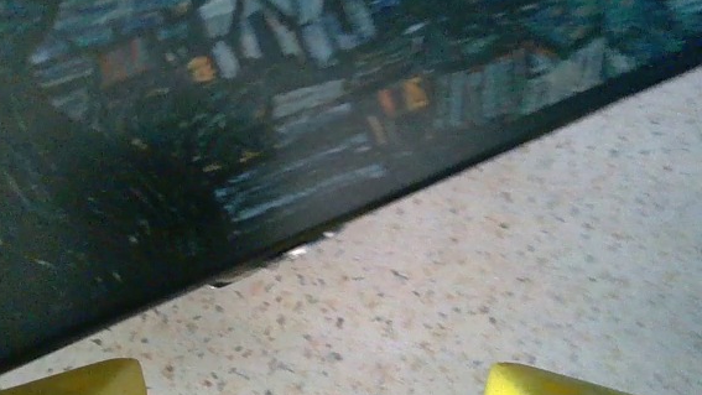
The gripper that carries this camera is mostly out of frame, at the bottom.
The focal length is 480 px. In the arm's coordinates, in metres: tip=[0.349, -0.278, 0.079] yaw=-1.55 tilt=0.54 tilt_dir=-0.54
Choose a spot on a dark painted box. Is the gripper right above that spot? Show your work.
Dark painted box: at (157, 100)
Where the gripper would land: (252, 313)
Error right in the image ≈ -0.028 m
Error up in the image ≈ 0.050 m
Image right, in the arm's axes = (cos(yaw), sin(yaw)) = (cos(-1.55), sin(-1.55)) = (0.021, -1.000)
Image up, in the arm's axes = (-sin(yaw), cos(yaw)) = (1.000, 0.021)
Move = error right * image right + error up * image up = -0.028 * (0.021, -1.000) + 0.050 * (1.000, 0.021) = (0.049, 0.029) m
Target = tip + move = (0.349, -0.278) + (0.049, 0.029) = (0.398, -0.249) m
Distance to move = sqrt(0.049^2 + 0.029^2) = 0.057 m
Lined up (within 0.02 m)? 0.057 >= 0.02, so no
